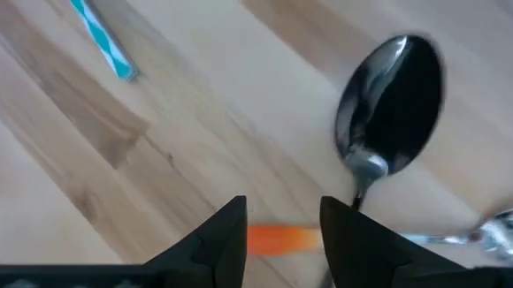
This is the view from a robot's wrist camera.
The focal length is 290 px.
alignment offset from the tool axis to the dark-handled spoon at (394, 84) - right: 1.9 inches / up: 1.7 inches
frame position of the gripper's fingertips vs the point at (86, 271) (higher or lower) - higher
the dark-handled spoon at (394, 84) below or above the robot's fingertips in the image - above
